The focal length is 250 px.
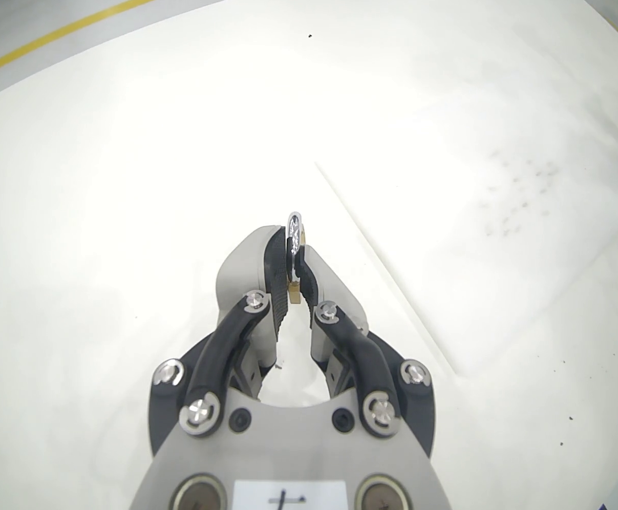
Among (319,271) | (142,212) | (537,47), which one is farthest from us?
(537,47)

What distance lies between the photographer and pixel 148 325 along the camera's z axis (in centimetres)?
16.1

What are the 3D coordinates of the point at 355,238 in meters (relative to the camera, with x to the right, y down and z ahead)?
(0.036, -0.013, 0.194)

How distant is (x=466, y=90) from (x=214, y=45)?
26.1 cm

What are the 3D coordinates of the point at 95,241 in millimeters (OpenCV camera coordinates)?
(-160, -10, 170)

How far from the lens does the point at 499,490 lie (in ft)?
0.54

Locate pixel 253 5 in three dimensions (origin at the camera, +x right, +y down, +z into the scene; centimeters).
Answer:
(-6.0, -27.1, 24.3)

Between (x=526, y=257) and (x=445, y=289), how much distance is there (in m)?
0.09

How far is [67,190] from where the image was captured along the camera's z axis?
6.90 inches

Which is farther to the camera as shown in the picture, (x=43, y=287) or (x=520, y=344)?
(x=520, y=344)

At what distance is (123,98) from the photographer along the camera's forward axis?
0.20 metres

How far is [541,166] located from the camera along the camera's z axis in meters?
0.24

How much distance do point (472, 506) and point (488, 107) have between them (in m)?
0.35

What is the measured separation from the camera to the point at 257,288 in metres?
0.10

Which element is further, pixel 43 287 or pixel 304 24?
pixel 304 24

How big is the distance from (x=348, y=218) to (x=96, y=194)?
201 mm

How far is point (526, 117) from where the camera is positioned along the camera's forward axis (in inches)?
9.85

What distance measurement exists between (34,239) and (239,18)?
0.928 feet

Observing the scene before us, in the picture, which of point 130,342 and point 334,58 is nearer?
point 130,342

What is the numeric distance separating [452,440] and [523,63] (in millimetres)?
409

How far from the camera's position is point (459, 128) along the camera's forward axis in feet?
0.77

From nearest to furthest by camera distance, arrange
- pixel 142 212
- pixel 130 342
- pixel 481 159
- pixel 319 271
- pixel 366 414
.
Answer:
pixel 366 414 → pixel 319 271 → pixel 130 342 → pixel 142 212 → pixel 481 159

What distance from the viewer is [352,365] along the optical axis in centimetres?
7.5
